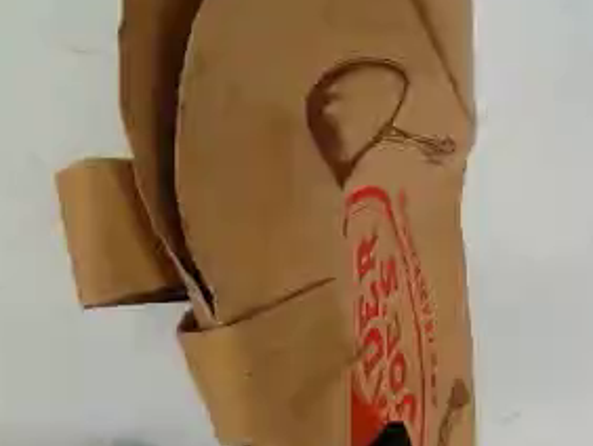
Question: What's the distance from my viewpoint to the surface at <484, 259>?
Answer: Roughly 0.568 m

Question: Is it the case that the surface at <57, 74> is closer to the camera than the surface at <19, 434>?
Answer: Yes

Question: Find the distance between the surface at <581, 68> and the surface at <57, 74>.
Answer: Roughly 0.527 m

